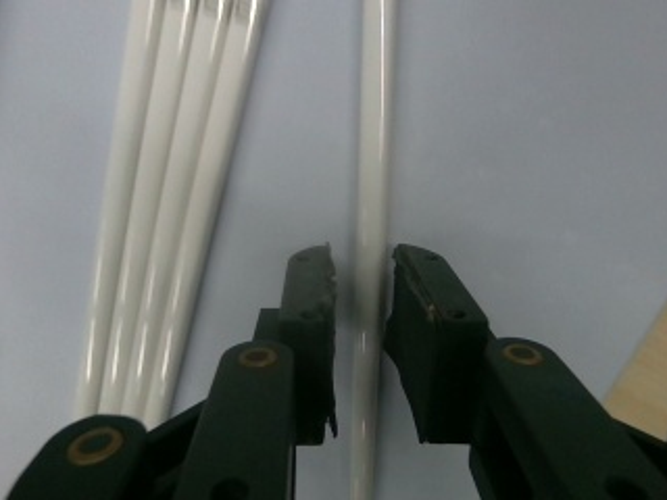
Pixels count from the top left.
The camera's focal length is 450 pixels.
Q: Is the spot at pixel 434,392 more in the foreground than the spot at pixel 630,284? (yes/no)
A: yes
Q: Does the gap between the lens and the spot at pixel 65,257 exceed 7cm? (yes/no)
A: yes
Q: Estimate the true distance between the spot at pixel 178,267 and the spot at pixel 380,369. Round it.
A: 6cm
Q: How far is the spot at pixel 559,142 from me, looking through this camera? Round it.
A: 10cm
